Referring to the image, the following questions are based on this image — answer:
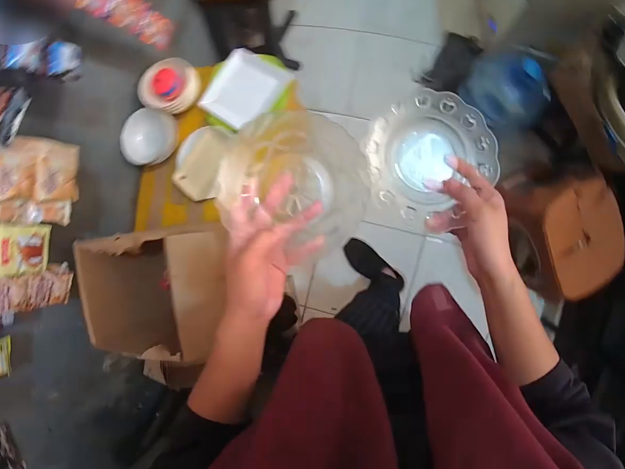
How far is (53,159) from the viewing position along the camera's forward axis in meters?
0.458

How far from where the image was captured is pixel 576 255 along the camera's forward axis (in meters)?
0.684

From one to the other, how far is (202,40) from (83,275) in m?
0.928

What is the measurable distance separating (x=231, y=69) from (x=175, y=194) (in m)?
0.398

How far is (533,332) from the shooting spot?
270 millimetres

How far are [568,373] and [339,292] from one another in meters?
1.036

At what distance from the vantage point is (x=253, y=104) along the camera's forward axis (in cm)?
81.2

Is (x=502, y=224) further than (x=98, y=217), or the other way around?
(x=98, y=217)

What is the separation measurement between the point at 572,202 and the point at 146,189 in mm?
1259

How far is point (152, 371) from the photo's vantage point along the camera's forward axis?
1108mm

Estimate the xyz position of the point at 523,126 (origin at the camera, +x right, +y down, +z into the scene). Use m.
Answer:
(0.765, -0.388, 0.951)

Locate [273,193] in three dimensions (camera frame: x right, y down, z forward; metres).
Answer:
(-0.041, -0.043, 0.335)

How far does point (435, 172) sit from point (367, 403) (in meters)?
0.250

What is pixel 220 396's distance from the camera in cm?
30.7

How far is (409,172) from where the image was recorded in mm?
340

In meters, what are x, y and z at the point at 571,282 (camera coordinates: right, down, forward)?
(0.741, 0.135, 0.706)

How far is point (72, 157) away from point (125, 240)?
211mm

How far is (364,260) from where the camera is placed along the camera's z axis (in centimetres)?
126.4

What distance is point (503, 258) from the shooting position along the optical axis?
28.6 cm
